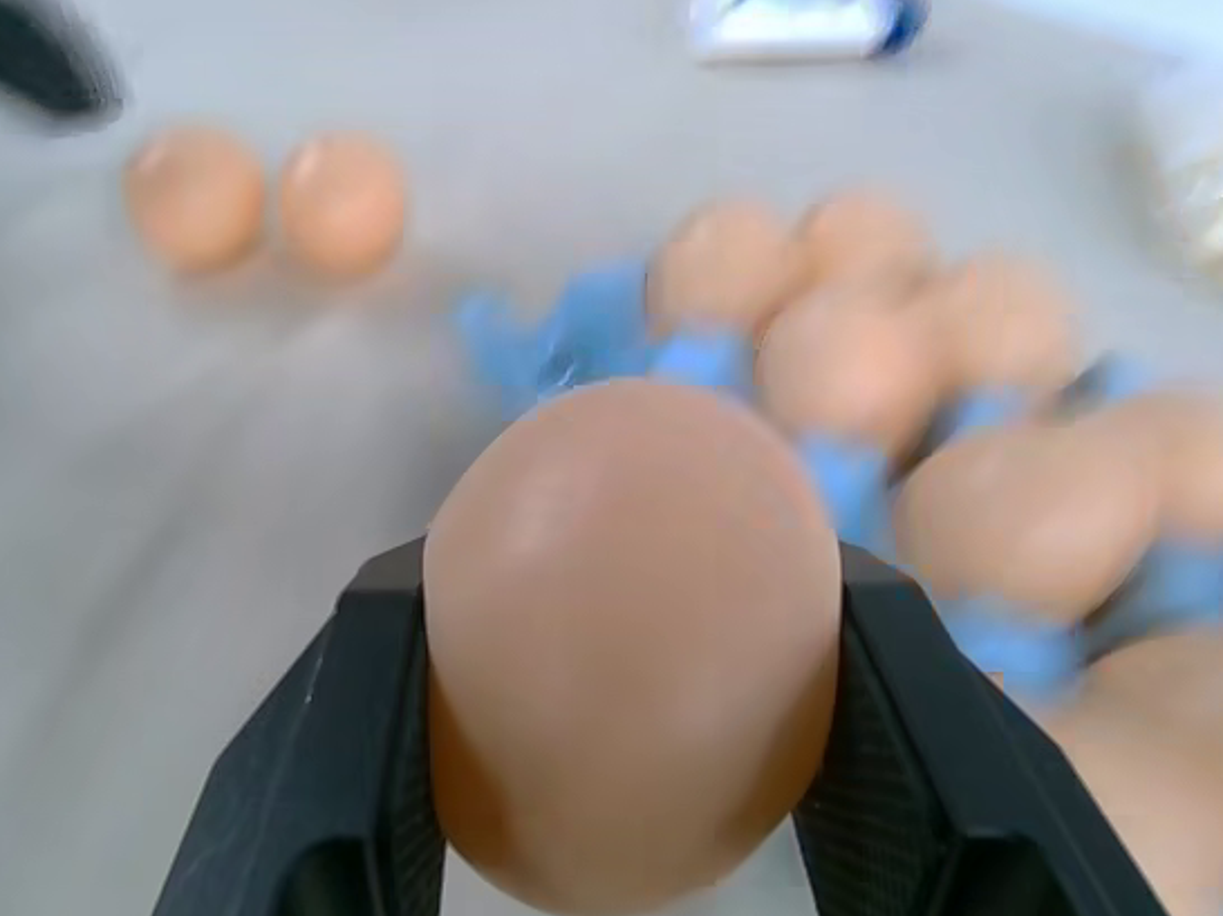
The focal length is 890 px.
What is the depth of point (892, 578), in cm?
7.7
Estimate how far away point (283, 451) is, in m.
0.21
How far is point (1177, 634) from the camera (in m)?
0.14
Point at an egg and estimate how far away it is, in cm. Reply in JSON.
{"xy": [635, 569], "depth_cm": 6.9}
